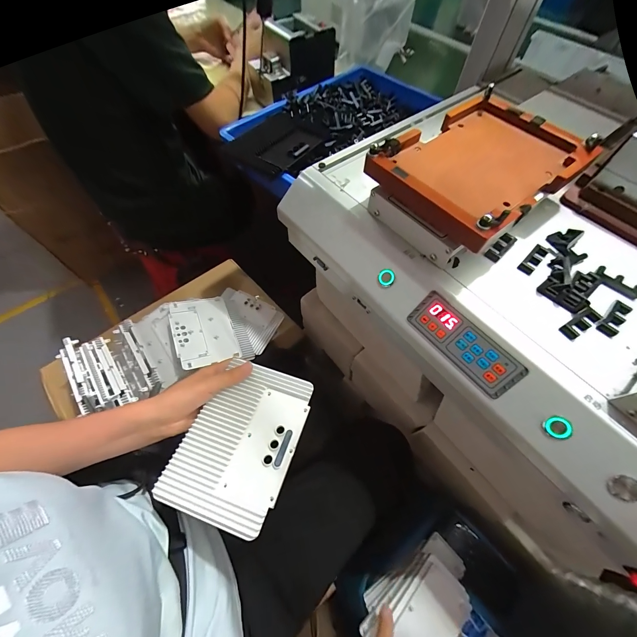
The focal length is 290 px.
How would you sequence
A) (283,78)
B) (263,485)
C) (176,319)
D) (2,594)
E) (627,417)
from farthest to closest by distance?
1. (283,78)
2. (176,319)
3. (263,485)
4. (627,417)
5. (2,594)

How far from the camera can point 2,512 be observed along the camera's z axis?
7.42 inches

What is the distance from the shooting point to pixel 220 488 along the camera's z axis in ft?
1.072

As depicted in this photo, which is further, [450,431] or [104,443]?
[450,431]

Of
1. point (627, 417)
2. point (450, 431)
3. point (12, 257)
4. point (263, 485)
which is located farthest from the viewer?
point (12, 257)

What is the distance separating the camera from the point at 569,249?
0.320 meters

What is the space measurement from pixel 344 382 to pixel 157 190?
2.521ft

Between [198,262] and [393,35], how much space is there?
0.869m

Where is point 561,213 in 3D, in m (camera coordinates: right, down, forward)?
(0.305, -0.132, 0.360)

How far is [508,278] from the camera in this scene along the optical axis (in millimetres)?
312

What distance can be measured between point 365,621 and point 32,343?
66.86 inches

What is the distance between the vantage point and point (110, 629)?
18.6 cm

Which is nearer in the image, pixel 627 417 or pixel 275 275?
pixel 627 417

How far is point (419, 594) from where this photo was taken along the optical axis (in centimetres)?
44.5

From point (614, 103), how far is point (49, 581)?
2.793 feet

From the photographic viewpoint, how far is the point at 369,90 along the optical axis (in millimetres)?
678

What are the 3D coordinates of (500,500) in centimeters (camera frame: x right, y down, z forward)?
(32.9, 32.9, 52.0)

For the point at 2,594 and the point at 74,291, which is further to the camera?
the point at 74,291

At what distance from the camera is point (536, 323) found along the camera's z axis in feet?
0.946

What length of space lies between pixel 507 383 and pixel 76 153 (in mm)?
1036

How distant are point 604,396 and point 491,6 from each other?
0.564m

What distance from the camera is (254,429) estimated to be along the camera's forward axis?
368 millimetres

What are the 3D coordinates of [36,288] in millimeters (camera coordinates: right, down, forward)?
(-1324, -143, 1347)
